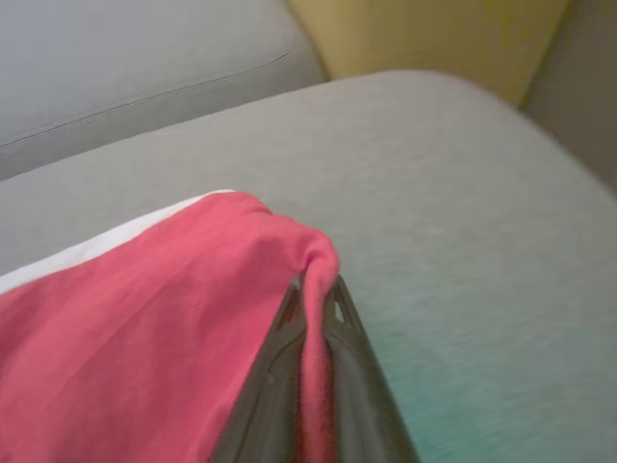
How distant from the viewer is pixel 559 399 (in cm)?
11.9

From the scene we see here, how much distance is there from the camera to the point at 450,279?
0.154m

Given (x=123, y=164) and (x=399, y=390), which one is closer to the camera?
(x=399, y=390)

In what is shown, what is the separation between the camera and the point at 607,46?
394mm

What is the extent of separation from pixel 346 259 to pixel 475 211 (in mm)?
79

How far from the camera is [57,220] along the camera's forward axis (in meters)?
0.216

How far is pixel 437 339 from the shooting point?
0.452ft

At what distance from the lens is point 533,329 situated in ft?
0.446

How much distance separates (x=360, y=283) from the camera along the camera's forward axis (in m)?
0.158

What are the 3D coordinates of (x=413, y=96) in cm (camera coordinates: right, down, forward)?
(8.1, -10.4, 25.2)

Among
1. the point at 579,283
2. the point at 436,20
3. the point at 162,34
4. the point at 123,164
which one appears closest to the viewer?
the point at 579,283

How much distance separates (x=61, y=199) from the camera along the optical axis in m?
0.232

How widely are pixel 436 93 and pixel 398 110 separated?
0.124ft

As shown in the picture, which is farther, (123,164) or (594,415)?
(123,164)

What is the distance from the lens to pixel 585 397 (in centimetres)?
11.8

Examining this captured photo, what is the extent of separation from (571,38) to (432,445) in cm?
53.9

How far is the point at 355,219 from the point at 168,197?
0.409 ft

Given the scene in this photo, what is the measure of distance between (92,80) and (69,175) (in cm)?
20.6

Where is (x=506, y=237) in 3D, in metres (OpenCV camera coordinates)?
(0.105, 0.003, 0.165)

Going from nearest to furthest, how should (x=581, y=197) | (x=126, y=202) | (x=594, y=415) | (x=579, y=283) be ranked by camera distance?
(x=594, y=415) < (x=579, y=283) < (x=581, y=197) < (x=126, y=202)

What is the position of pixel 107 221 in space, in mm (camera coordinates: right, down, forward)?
(-131, -6, 206)

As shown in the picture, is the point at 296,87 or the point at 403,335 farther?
the point at 296,87

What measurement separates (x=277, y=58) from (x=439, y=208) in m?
0.307
